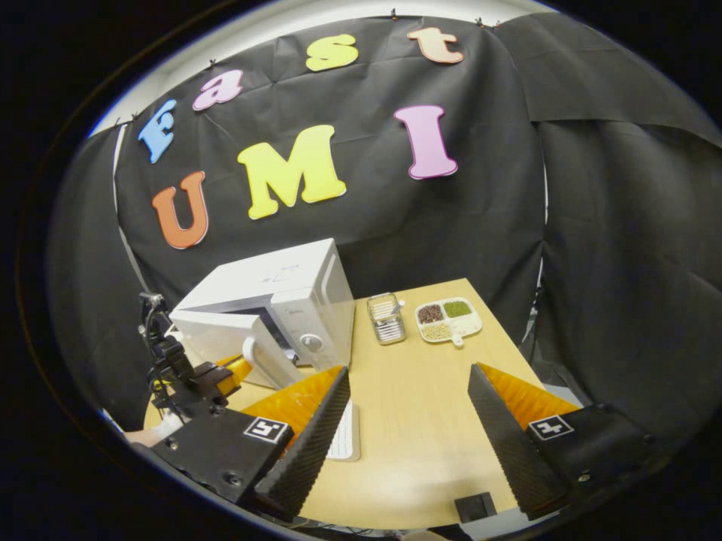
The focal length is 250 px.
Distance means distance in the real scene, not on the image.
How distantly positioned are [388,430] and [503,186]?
0.868 metres

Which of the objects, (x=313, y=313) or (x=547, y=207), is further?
(x=547, y=207)

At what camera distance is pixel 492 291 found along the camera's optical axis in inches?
33.75

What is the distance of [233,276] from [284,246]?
0.287 meters

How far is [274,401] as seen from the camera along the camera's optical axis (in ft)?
0.318

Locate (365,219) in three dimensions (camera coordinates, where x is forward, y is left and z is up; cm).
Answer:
(78.2, -1.3, 19.1)

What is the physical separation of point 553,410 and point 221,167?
0.978 m

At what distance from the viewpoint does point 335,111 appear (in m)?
0.633

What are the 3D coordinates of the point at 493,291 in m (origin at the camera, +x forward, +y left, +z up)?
(0.857, -0.532, -0.098)

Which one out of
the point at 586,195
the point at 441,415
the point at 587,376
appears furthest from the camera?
the point at 587,376

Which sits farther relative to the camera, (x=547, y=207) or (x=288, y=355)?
(x=547, y=207)

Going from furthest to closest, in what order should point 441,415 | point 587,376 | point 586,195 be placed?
point 587,376
point 586,195
point 441,415

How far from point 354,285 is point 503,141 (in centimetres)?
80.6

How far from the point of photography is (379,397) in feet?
1.347

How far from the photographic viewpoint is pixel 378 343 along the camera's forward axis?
56.4cm

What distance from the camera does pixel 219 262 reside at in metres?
0.808

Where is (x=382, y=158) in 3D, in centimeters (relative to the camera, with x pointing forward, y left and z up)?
(69.3, -5.5, 41.0)

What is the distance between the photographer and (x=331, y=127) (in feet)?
2.166

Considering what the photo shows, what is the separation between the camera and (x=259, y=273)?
55.0 centimetres

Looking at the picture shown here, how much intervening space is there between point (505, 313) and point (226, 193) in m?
1.250

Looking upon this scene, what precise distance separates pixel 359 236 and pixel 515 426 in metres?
0.776

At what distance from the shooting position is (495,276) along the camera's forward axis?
82.7cm

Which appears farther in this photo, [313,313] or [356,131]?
[356,131]
